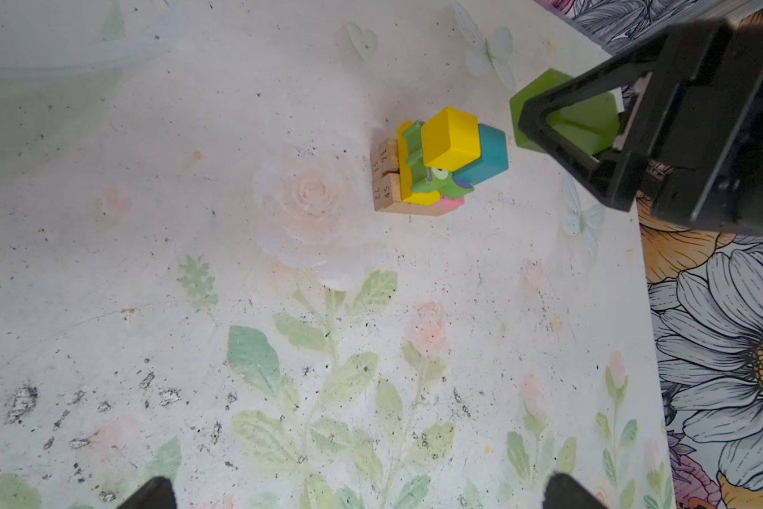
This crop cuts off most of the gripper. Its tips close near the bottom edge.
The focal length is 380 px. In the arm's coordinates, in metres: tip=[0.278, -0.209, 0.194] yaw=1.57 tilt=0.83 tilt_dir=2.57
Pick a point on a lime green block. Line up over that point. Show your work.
Lime green block: pixel (587, 122)
Spot straight below the gripper: (213, 420)
Gap right in the image ≈ 0.158 m
Gap up in the image ≈ 0.157 m
Image right, in the arm's axes = (cos(yaw), sin(yaw)) = (cos(1.57), sin(1.57)) = (0.001, 1.000)
Image up, in the arm's axes = (-sin(yaw), cos(yaw)) = (-1.000, 0.001)
Move = gap right × image right + gap up × image up = 0.158 × (0.001, 1.000) + 0.157 × (-1.000, 0.001) = (-0.157, 0.158) m
New position = tip + move = (0.278, -0.209) + (-0.157, 0.158) = (0.121, -0.051) m
Distance to move = √((-0.157)² + 0.158²) = 0.223 m
Lined up already (within 0.02 m)? 0.223 ≥ 0.02, so no
